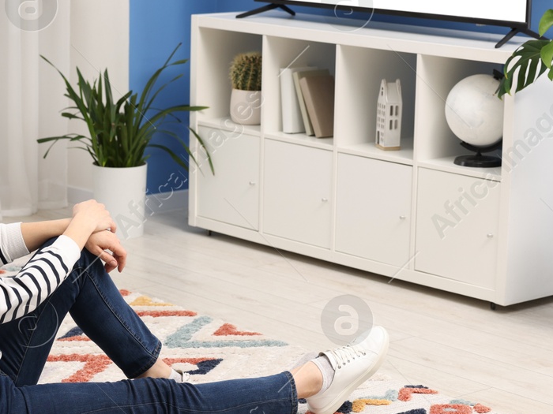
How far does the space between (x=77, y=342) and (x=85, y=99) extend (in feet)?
5.36

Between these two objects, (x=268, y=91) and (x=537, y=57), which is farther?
(x=268, y=91)

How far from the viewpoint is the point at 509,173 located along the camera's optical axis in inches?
145

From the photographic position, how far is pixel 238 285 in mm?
4016

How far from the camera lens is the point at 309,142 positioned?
4278mm

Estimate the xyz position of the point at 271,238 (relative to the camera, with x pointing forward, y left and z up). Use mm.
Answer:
(4426, 19, -111)

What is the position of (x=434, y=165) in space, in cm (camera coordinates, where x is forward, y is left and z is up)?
(389, -48, 13)

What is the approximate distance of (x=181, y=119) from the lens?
4.99 meters

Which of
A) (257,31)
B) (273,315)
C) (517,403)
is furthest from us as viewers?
(257,31)

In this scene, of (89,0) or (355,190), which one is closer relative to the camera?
(355,190)

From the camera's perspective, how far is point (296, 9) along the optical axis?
15.5 feet

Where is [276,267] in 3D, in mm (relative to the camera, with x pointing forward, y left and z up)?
(4258, 2, -205)

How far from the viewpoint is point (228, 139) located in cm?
454

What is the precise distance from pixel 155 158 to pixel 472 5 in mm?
1645

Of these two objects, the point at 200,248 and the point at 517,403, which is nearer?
the point at 517,403

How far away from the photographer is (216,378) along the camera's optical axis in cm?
311

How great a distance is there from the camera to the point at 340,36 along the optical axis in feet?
13.4

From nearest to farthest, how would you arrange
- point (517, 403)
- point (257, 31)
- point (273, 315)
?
point (517, 403) → point (273, 315) → point (257, 31)

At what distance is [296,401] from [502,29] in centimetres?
176

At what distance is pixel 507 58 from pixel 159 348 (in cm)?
148

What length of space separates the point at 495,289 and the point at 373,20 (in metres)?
1.09

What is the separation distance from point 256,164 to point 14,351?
2.05 metres

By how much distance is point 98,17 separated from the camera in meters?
4.96
